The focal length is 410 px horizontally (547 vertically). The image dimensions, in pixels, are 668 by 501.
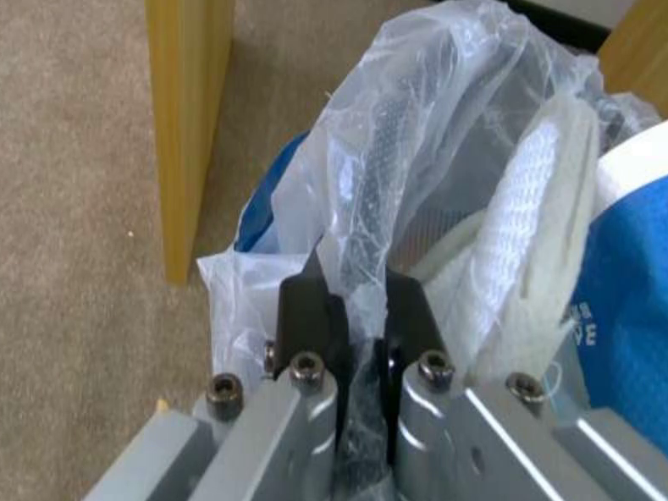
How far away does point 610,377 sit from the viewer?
16.2 cm

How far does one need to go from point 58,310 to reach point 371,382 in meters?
0.457

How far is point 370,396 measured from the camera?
0.110 m

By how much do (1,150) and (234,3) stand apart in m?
0.388

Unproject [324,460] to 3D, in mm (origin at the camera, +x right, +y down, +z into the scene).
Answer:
(-2, 36, 92)

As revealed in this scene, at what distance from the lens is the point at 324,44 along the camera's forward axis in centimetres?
78.2

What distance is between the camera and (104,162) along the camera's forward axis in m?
0.536

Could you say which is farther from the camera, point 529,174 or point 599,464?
point 529,174

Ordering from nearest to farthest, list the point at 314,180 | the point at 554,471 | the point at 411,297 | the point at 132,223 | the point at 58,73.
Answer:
1. the point at 554,471
2. the point at 411,297
3. the point at 314,180
4. the point at 132,223
5. the point at 58,73

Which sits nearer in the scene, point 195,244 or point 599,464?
point 599,464

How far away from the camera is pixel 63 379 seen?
0.410m

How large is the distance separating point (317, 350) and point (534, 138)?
9.2 cm

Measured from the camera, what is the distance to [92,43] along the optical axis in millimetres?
621

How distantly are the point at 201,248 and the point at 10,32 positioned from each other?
0.398 m

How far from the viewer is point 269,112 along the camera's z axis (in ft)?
2.181

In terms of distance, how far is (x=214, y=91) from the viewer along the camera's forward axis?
556 millimetres

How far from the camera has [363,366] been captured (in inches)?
4.41

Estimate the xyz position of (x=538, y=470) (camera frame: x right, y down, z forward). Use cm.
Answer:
(3.4, 2.8, 7.0)

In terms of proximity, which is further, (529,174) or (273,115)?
(273,115)

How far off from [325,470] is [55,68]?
0.679 m

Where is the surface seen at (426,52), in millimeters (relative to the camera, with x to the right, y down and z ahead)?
(31, -50, 143)

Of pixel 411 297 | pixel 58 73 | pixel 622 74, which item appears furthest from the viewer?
pixel 622 74

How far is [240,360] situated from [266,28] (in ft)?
2.306
